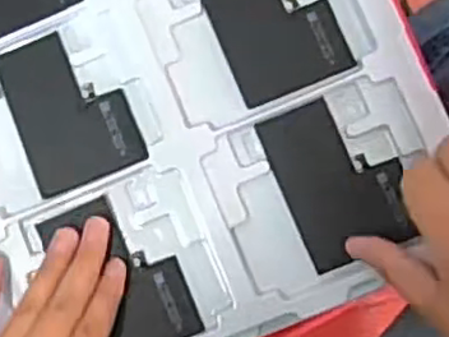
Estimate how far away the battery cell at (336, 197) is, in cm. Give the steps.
Edge pixels: (289, 111), (351, 260)
Physical size ≈ 9.0 cm
Apparent size = √((351 - 289)² + (260 - 111)²) = 161 px
Focal length ≈ 800 px
Depth = focal length · physical size / apparent size = 800 · 9.0 / 161 = 44.7 cm
